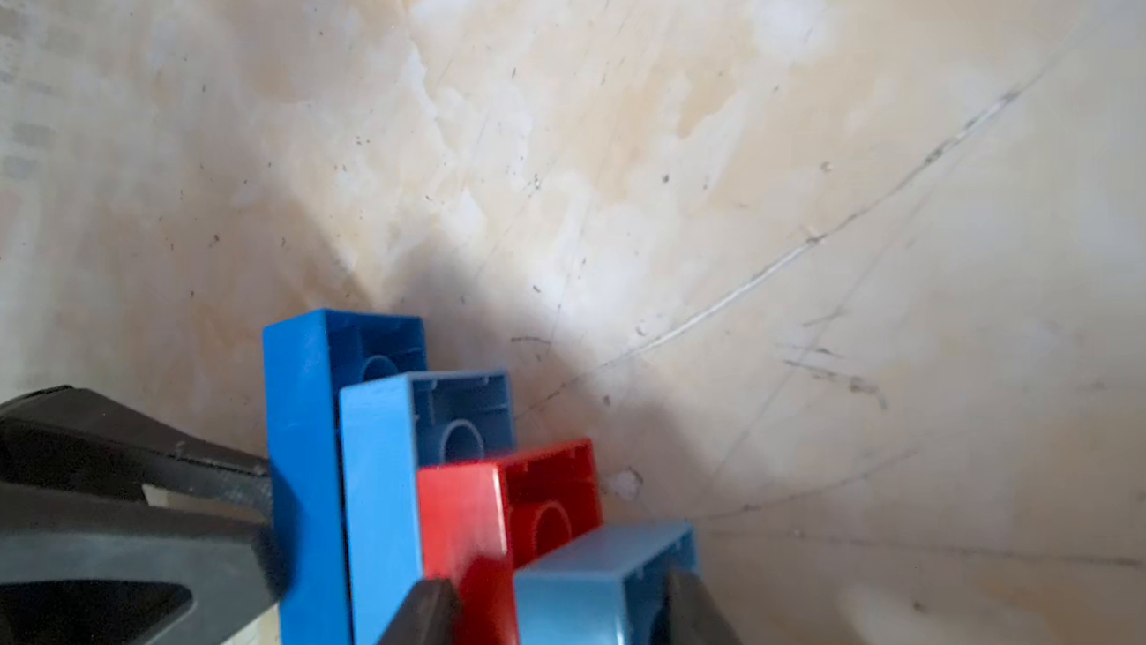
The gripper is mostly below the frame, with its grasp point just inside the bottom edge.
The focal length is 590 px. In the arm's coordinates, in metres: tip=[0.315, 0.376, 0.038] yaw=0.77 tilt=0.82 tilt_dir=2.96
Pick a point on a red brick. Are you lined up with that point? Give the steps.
Red brick: at (473, 528)
Where the gripper would land if lowered straight down: (551, 625)
Gap right in the image ≈ -0.010 m
Gap up in the image ≈ 0.014 m
Image right, in the arm's axes = (cos(yaw), sin(yaw)) = (cos(0.77), sin(0.77)) = (0.718, 0.696)
Image up, in the arm's axes = (-sin(yaw), cos(yaw)) = (-0.696, 0.718)
Move = gap right · image right + gap up · image up = -0.010 · (0.718, 0.696) + 0.014 · (-0.696, 0.718) = (-0.017, 0.003) m
Goal = tip + move = (0.315, 0.376) + (-0.017, 0.003) = (0.298, 0.379) m
Distance to move = √((-0.017)² + 0.003²) = 0.017 m
Lined up (within 0.02 m)? 0.017 < 0.02, so yes
